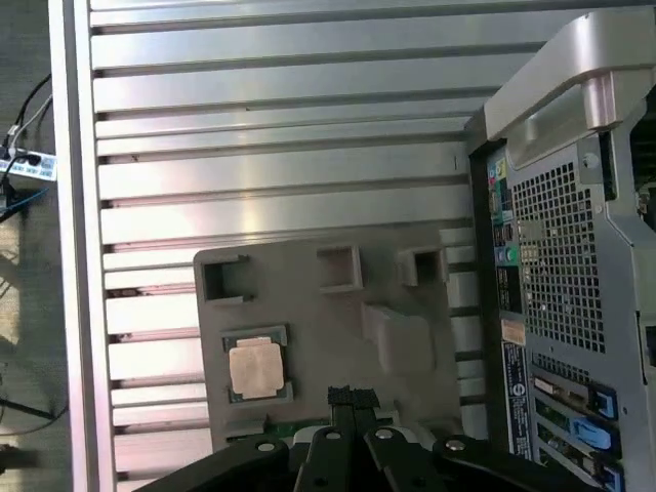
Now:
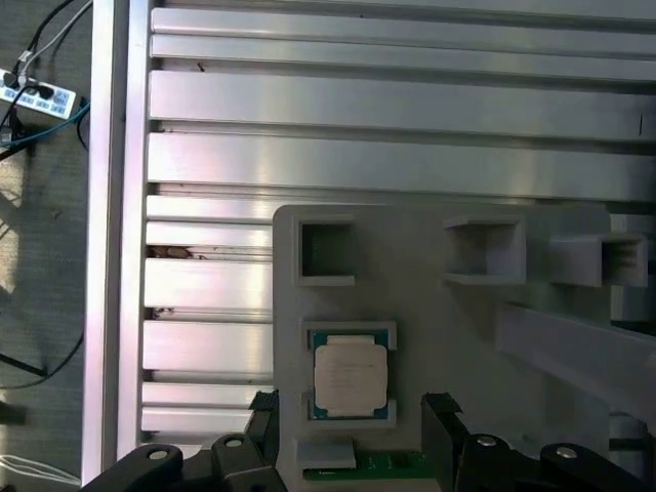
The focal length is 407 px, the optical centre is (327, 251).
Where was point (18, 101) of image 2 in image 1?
[11, 171]
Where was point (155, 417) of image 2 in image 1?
[123, 415]
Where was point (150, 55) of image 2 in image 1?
[97, 155]
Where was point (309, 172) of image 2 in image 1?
[220, 224]
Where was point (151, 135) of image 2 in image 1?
[102, 211]
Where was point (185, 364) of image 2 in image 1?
[141, 373]
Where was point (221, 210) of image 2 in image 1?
[158, 259]
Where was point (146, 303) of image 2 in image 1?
[109, 332]
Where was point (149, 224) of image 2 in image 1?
[106, 275]
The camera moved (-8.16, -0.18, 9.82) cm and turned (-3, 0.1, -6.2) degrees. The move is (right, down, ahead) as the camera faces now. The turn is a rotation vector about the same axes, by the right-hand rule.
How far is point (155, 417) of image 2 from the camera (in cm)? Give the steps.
Match in image 1: (123, 415)
Lens distortion: small
With the camera's turn undone = (123, 415) rotated by (3, -0.1, 6.2) degrees = (111, 368)
Disparity in y = 368 - 417 = -49 px
Pixels from centre = 368 - 251 = 117 px
Depth = (focal length * move down - pixels from centre * move ahead) / disparity = (407 * (-0.18) - 117 * 9.82) / (-49) = (-73.26 - 1148.94) / (-49) = -1222.2 / (-49) = 24.9 cm
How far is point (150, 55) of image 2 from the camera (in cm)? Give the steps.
Match in image 1: (97, 155)
Lens distortion: small
With the camera's turn undone = (97, 155) rotated by (3, -0.1, 6.2) degrees = (106, 107)
Disparity in y = 107 - 55 = 52 px
Pixels from centre = 107 - 251 = -144 px
Depth = (focal length * move down - pixels from centre * move ahead) / disparity = (407 * (-0.18) - (-144) * 9.82) / 52 = (-73.26 - (-1414.08)) / 52 = 1340.82 / 52 = 25.8 cm
